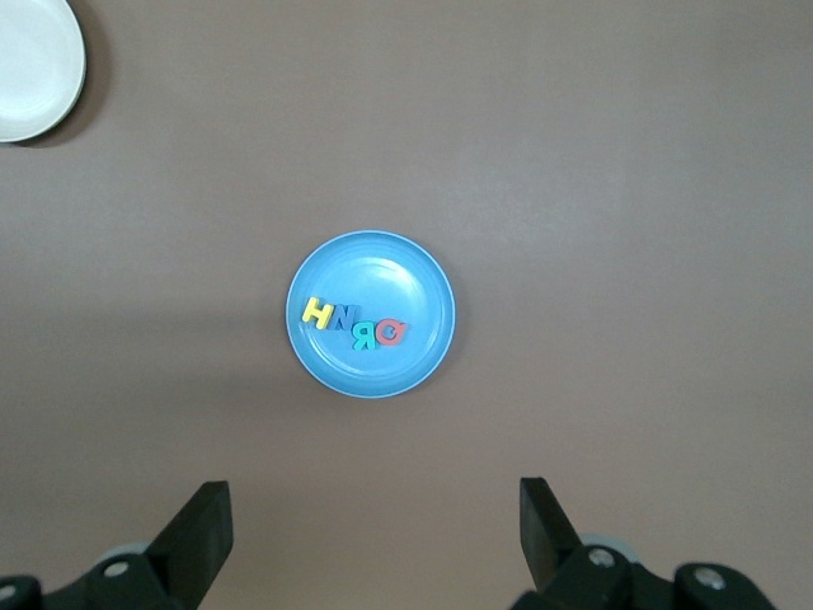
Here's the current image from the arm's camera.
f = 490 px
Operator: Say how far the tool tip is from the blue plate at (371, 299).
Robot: About 43.6 cm.
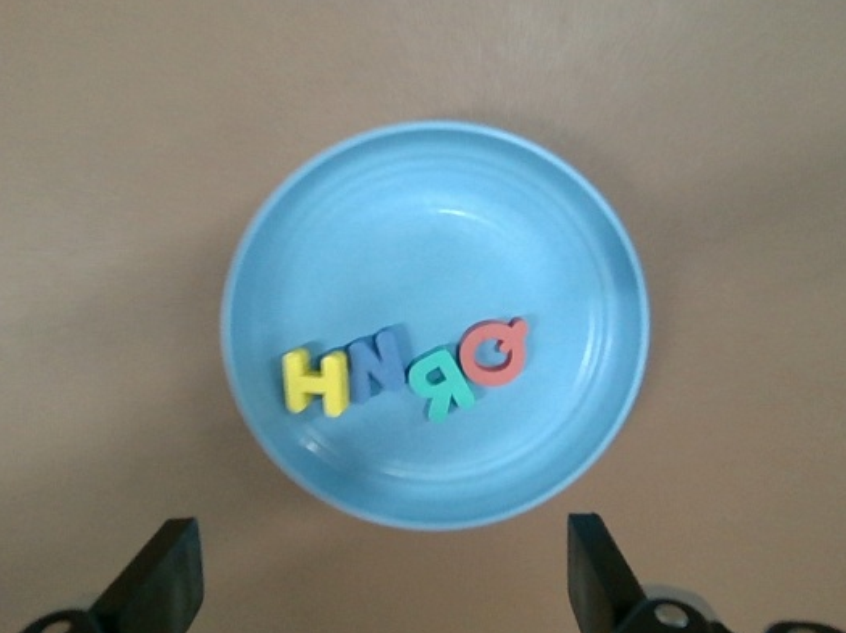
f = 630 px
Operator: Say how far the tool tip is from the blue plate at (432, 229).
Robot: About 16.5 cm.
